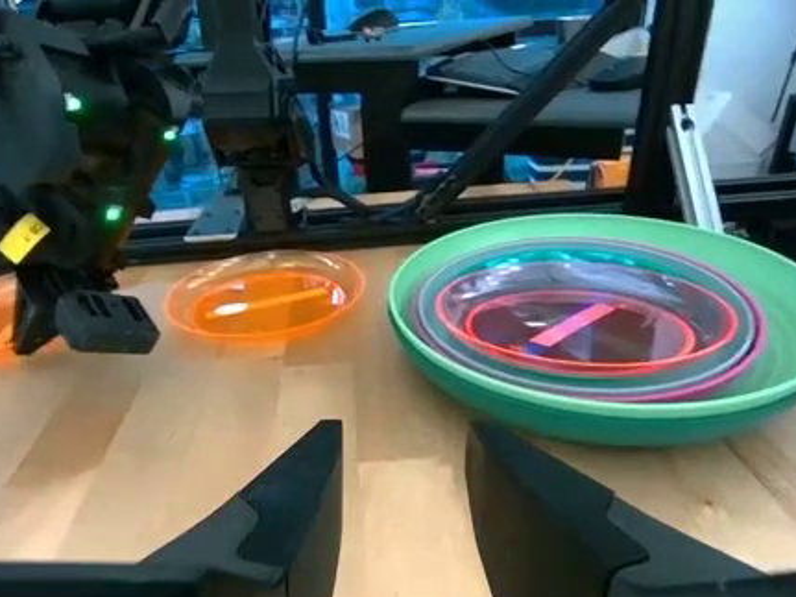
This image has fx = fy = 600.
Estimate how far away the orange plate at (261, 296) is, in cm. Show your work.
True size ≈ 15.7 cm
Opposite edges: (166, 304), (363, 288)
Size in pixels = √((363 − 166)² + (304 − 288)²) = 198 px
Distance from the camera = focal length × true size ÷ size in pixels = 600 × 15.7 ÷ 198 = 47.6 cm
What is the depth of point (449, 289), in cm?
39.9
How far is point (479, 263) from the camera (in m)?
0.42
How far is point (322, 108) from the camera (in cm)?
90.4
